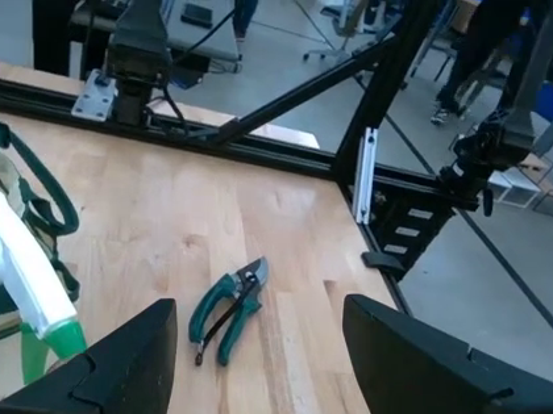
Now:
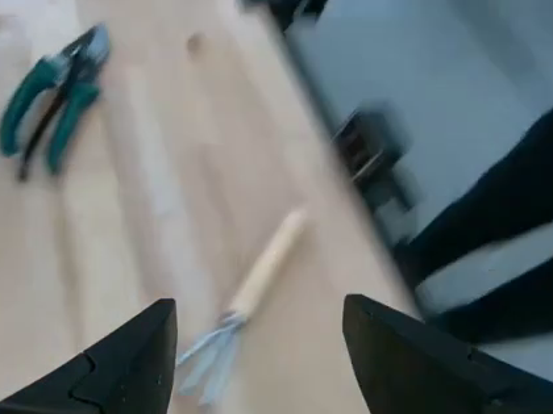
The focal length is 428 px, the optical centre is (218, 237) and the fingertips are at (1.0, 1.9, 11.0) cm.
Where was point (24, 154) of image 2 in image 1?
[203, 343]
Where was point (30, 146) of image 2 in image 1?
[208, 338]
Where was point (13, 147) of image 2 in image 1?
[198, 337]
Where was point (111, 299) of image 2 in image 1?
out of view
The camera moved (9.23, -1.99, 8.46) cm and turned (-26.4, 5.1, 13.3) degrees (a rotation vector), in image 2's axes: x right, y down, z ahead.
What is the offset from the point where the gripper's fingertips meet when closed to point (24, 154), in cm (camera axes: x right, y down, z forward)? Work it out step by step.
In image 1: (203, 343)
Lens distortion: small
Without the rotation = (203, 343) rotated by (26.4, -5.1, -13.3) degrees = (166, 149)
Disparity in x = 166 - 24 = 142 px
Pixels from centre = 166 - 218 = -52 px
Depth = (focal length * move right - pixels from centre * move ahead) / disparity = (428 * 9.23 - (-52) * 8.46) / 142 = (3950.44 - (-439.92)) / 142 = 4390.36 / 142 = 30.9 cm
Right of the camera = (x - centre x) * depth / focal length = (24 - 218) * 30.9 / 428 = -14.0 cm
Down from the camera = (y - centre y) * depth / focal length = (154 - 237) * 30.9 / 428 = -6.0 cm
Offset = (right, down, depth) - fingertips = (-14.0, -6.0, 30.9) - (1.0, 1.9, 11.0) = (-15.0, -7.9, 19.9) cm
Between the fingers? no
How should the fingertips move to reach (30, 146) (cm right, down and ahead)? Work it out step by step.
In image 1: (208, 338)
Lens distortion: small
Without the rotation = (208, 338) rotated by (26.4, -5.1, -13.3) degrees = (170, 143)
Disparity in x = 170 - 30 = 140 px
Pixels from centre = 170 - 218 = -48 px
Depth = (focal length * move right - pixels from centre * move ahead) / disparity = (428 * 9.23 - (-48) * 8.46) / 140 = (3950.44 - (-406.08)) / 140 = 4356.52 / 140 = 31.1 cm
Right of the camera = (x - centre x) * depth / focal length = (30 - 218) * 31.1 / 428 = -13.7 cm
Down from the camera = (y - centre y) * depth / focal length = (146 - 237) * 31.1 / 428 = -6.6 cm
Offset = (right, down, depth) - fingertips = (-13.7, -6.6, 31.1) - (1.0, 1.9, 11.0) = (-14.7, -8.5, 20.1) cm
Between the fingers? no
